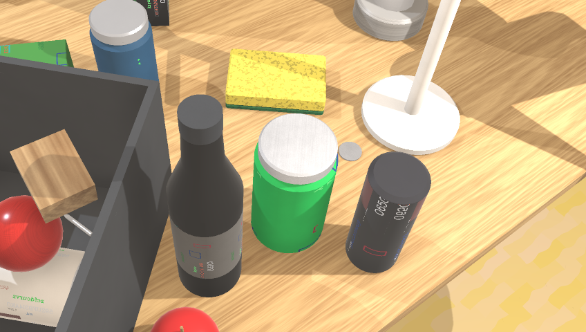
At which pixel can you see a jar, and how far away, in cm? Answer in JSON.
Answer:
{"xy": [123, 39], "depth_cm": 62.2}

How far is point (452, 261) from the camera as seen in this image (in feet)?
2.04

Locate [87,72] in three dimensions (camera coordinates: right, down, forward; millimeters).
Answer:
(-166, -76, 504)

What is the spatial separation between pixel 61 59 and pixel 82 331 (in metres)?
0.35

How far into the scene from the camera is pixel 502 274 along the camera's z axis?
1305mm

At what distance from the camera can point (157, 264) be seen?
596 mm

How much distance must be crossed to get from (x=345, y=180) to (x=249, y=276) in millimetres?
152

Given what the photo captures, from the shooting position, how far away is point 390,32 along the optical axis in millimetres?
785

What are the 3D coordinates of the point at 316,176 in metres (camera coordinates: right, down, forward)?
(0.020, 0.008, 0.511)

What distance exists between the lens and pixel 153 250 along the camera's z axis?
1.915ft

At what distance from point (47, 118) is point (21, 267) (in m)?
0.14

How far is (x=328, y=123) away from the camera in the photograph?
2.344 feet

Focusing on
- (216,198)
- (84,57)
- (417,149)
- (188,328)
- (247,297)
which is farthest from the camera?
(84,57)

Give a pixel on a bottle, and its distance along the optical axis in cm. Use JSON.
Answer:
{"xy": [205, 202], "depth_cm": 45.8}

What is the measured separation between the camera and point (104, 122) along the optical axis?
54.8 cm

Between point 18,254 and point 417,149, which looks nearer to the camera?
point 18,254

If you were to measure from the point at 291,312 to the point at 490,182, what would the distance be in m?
0.27

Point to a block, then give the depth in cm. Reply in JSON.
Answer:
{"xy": [54, 175], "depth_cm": 46.7}

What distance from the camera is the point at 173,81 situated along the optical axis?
73.3 centimetres

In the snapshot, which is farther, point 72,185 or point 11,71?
point 11,71
